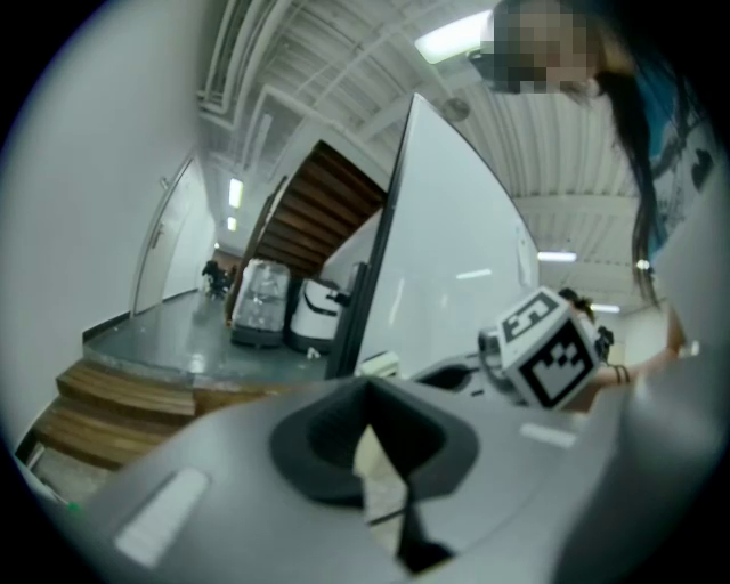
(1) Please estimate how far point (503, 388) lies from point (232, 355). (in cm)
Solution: 217.9 centimetres.
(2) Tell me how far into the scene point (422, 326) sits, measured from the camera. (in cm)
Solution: 31.1 centimetres.
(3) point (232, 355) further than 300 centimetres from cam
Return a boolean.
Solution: False
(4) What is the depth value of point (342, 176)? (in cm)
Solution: 206.3 centimetres.
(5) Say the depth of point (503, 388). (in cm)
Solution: 11.2 centimetres.
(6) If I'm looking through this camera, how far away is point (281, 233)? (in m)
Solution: 2.609 metres.
